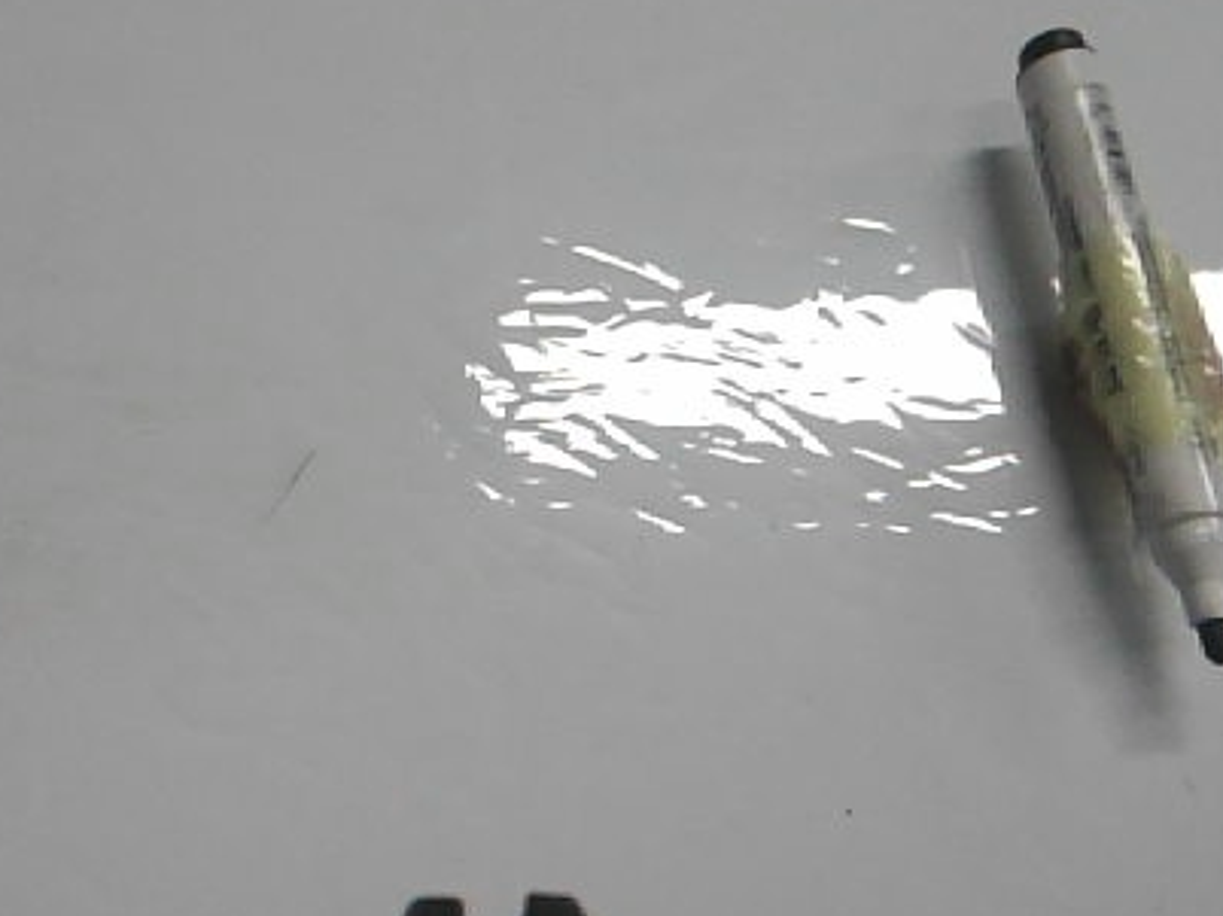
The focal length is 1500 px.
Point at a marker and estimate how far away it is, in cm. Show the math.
Pixel: (1136, 327)
Edge pixels: (1081, 365), (1205, 324)
Size in pixels = √((1205 - 1081)² + (365 - 324)²) = 131 px
Physical size ≈ 2.4 cm
Distance = focal length × physical size / size in pixels = 1500 × 2.4 / 131 = 27.5 cm
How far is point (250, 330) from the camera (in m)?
0.300
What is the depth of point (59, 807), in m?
0.264
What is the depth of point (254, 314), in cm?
30.1
